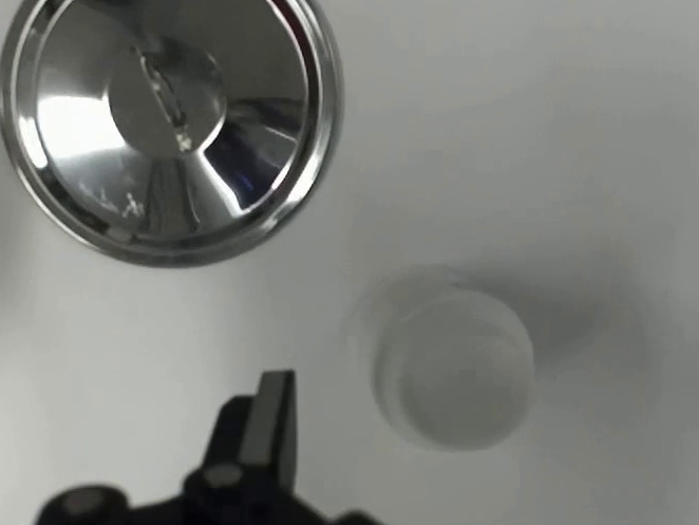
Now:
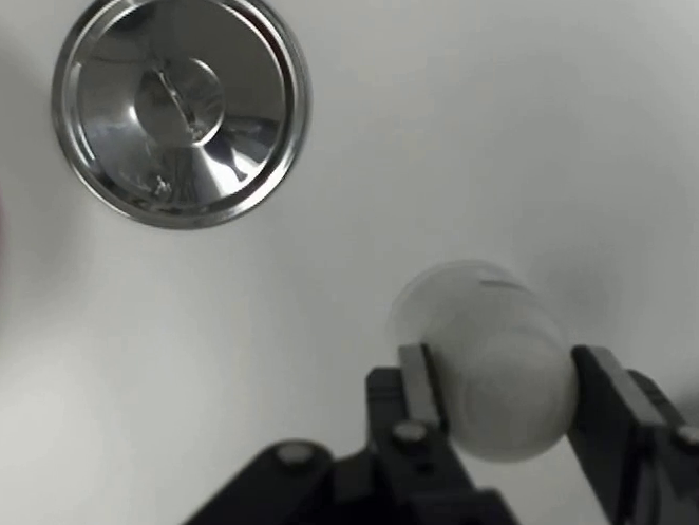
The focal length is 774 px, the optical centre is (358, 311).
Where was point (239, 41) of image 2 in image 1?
[254, 24]
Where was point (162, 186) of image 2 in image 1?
[132, 207]
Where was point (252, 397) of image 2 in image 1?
hidden
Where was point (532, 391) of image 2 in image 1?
moved
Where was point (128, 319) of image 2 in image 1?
[72, 373]
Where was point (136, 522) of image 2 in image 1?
out of view
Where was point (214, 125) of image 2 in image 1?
[213, 129]
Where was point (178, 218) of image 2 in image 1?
[153, 251]
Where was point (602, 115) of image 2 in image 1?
out of view
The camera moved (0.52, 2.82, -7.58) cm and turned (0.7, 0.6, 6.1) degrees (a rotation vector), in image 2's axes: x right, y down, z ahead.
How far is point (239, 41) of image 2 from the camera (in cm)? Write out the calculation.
In image 1: (254, 24)
Lens distortion: small
With the camera's turn undone = (254, 24) rotated by (-0.7, -0.6, -6.1) degrees = (217, 47)
Parallax in x = 217 - 239 = -22 px
Pixels from centre = 217 - 358 = -141 px
Depth = (focal length * move right - pixels from centre * move ahead) / parallax = (774 * 0.52 - (-141) * (-7.58)) / (-22) = (402.48 - 1068.78) / (-22) = -666.3 / (-22) = 30.3 cm
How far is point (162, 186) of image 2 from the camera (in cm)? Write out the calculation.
In image 1: (132, 207)
Lens distortion: small
With the camera's turn undone = (132, 207) rotated by (-0.7, -0.6, -6.1) degrees = (114, 241)
Parallax in y = 241 - 186 = 55 px
Pixels from centre = 241 - 311 = -70 px
Depth = (focal length * move down - pixels from centre * move ahead) / parallax = (774 * 2.82 - (-70) * (-7.58)) / 55 = (2182.68 - 530.6) / 55 = 1652.08 / 55 = 30.0 cm
